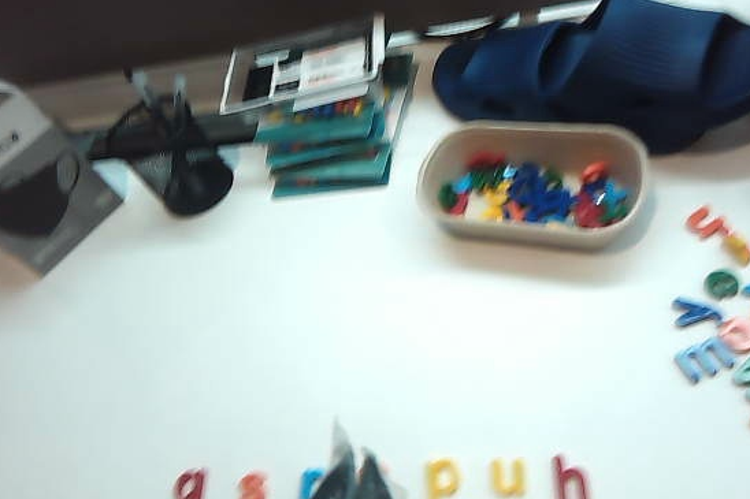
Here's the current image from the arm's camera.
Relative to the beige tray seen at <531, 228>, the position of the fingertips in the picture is lower.
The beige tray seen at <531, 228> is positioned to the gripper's right.
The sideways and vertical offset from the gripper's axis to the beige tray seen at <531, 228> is 9.4 cm to the right and 17.9 cm down.
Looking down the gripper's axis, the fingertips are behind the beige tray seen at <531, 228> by 35.8 cm.
